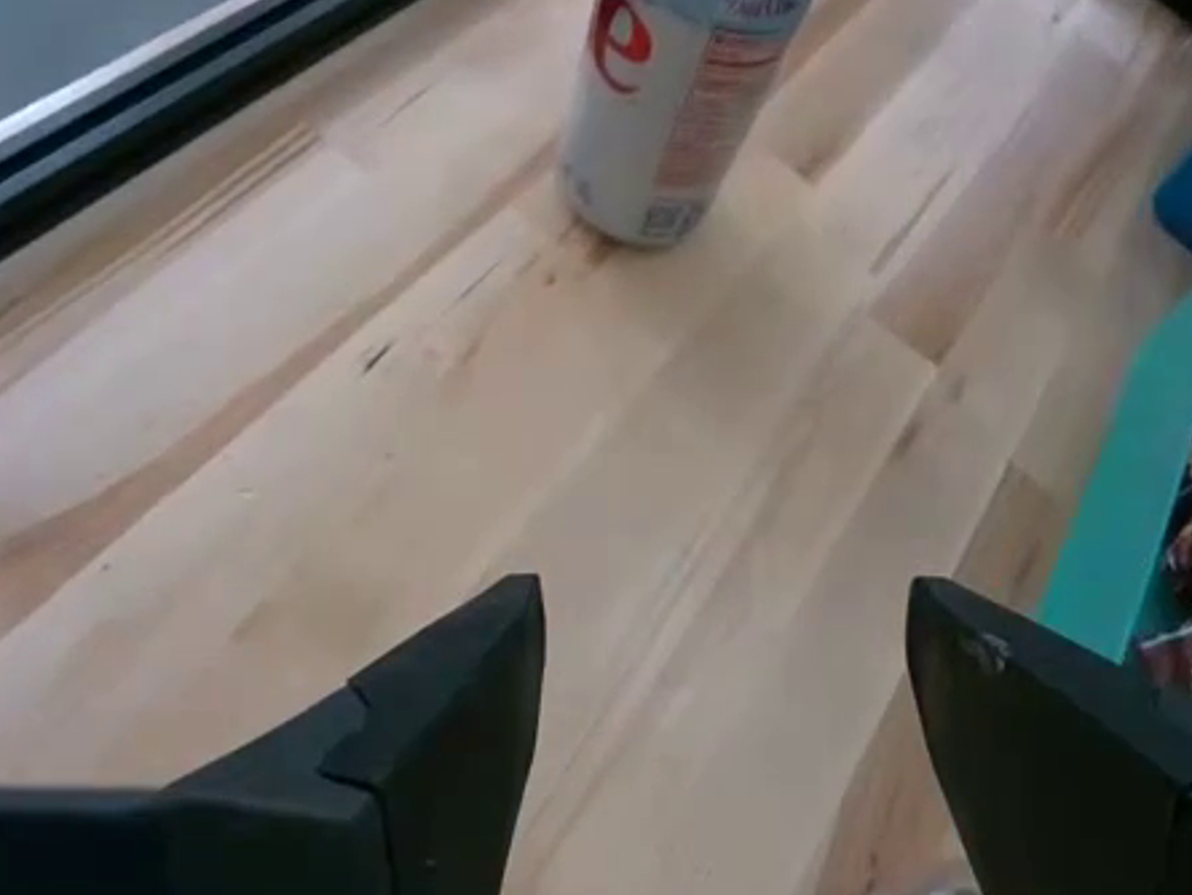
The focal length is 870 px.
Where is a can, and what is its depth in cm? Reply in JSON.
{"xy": [689, 38], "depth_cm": 25.9}
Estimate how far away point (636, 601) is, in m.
0.288
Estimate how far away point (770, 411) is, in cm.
33.5
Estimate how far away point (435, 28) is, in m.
0.369
